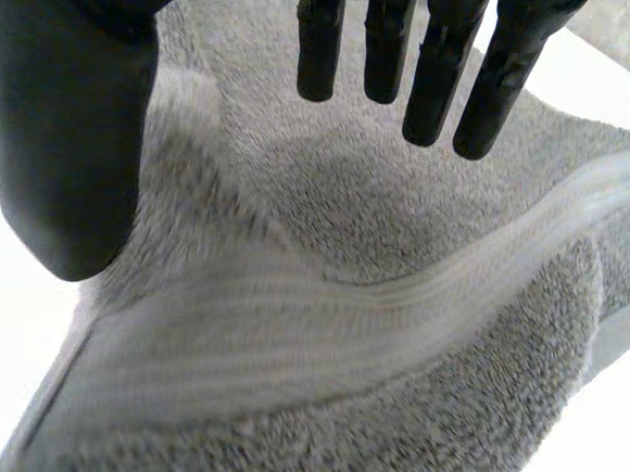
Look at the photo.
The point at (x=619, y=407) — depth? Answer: 19.1 cm
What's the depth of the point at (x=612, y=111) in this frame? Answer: 46.0 cm
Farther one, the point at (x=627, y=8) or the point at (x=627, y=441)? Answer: The point at (x=627, y=8)
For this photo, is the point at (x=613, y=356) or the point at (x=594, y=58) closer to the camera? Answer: The point at (x=613, y=356)
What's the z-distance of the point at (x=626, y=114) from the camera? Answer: 46.7 cm
